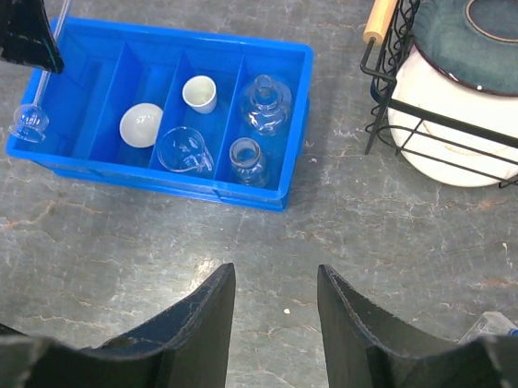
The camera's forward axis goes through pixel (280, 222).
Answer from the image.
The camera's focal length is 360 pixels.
Q: Relative to the camera, where is the tiny white cup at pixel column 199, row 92? Axes are x right, y down, z forward; units are centimetres.
A: (-10.9, -17.6, 48.8)
